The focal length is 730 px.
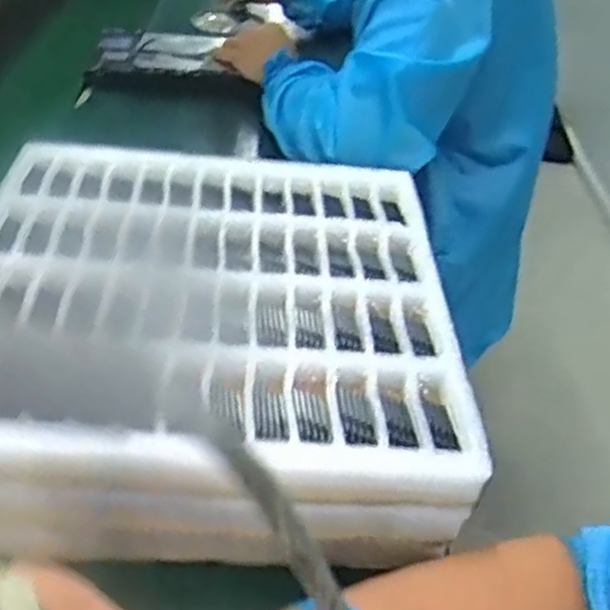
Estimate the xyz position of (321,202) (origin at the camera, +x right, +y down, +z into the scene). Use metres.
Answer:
(0.013, -0.082, 0.592)

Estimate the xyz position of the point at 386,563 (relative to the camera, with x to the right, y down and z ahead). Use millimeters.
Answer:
(49, 159, 447)

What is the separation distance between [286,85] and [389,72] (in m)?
0.148

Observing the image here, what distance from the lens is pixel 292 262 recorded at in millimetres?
527

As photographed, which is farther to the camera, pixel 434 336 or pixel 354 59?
pixel 354 59

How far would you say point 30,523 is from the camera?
16.25 inches

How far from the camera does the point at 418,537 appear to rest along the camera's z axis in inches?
16.77

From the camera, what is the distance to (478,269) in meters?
1.026

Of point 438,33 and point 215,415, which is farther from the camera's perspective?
point 438,33

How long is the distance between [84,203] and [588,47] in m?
0.951

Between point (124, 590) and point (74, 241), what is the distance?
248 mm

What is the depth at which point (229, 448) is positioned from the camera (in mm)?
400

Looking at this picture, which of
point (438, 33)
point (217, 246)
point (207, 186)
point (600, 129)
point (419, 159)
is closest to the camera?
point (217, 246)

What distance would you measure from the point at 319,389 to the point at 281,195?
8.11 inches

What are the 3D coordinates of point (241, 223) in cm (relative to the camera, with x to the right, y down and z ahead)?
(-4.9, -6.2, 56.3)

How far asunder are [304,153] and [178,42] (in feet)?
0.987

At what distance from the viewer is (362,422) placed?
42.3 cm

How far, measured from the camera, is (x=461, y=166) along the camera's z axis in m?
0.902

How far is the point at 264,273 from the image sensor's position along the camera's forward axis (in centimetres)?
52.0

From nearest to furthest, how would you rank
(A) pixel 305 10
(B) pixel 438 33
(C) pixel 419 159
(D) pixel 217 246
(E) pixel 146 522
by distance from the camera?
(E) pixel 146 522 < (D) pixel 217 246 < (B) pixel 438 33 < (C) pixel 419 159 < (A) pixel 305 10

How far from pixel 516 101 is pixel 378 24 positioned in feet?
0.556

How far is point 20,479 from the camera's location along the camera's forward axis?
39.3 centimetres

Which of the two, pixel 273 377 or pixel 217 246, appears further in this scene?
pixel 217 246
